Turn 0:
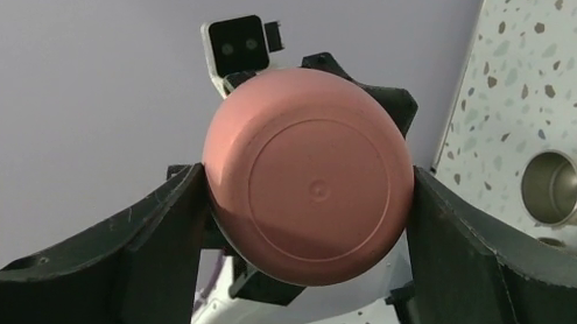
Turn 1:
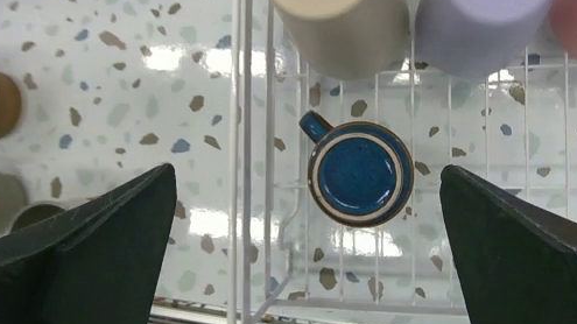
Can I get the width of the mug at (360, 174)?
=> 6.1 cm
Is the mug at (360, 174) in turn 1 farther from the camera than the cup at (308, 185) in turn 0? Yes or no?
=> yes
